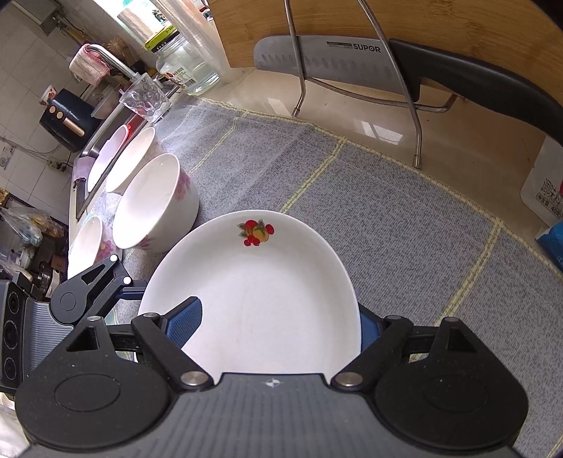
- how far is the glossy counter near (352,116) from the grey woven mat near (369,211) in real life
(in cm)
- It comes to 10.9cm.
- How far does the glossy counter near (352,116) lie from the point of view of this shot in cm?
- Roughly 22.6cm from the viewpoint.
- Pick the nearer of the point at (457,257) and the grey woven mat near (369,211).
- The point at (457,257).
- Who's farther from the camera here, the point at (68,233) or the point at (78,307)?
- That's the point at (68,233).
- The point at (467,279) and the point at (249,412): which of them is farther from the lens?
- The farther one is the point at (467,279).
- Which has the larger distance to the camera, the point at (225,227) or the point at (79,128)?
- The point at (79,128) sits farther back.
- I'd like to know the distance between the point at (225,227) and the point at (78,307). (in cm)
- ~15.4cm
